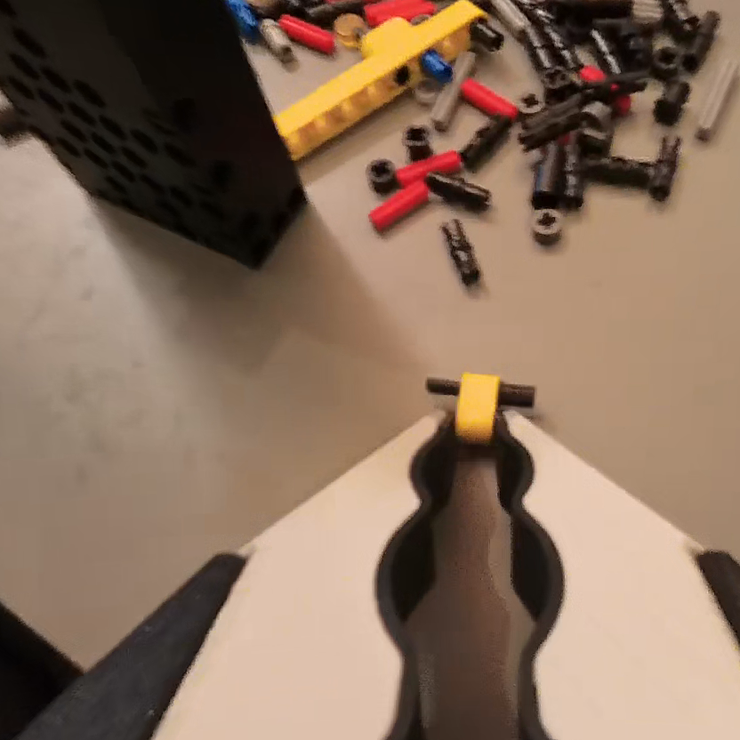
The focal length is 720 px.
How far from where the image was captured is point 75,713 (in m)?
0.074

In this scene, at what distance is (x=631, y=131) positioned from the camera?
185 mm

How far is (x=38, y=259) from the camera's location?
0.663 ft

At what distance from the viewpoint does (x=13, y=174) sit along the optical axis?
0.217m

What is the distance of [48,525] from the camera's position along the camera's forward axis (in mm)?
166

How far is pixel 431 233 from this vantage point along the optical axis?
18.3 centimetres

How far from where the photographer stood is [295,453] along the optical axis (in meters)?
0.162

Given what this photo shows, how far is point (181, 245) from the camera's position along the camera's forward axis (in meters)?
0.195

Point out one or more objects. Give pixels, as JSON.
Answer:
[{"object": "small yellow connector", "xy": [478, 400]}]
